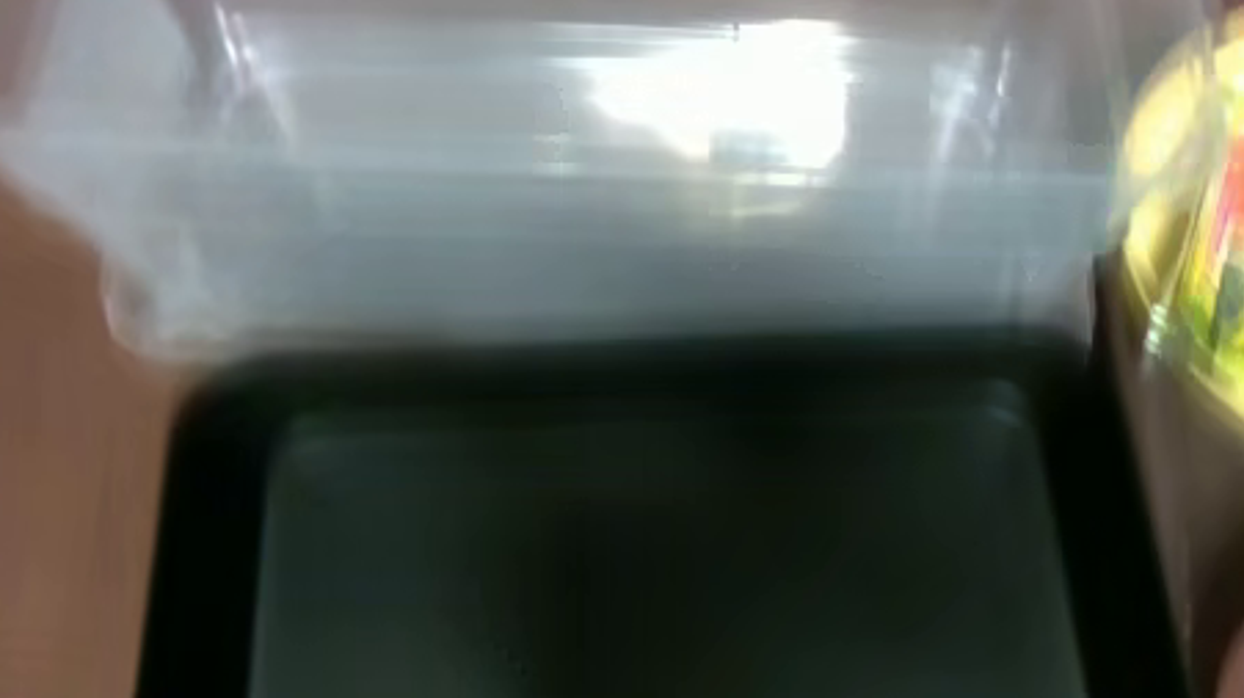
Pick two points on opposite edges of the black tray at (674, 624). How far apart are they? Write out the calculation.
Actual size ≈ 27.4 cm
Edge pixels: (145, 665), (1174, 652)
Size in pixels = √((1174 − 145)² + (665 − 652)²) = 1029 px
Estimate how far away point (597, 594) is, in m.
0.273
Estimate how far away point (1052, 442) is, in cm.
29.0
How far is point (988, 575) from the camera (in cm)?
28.2
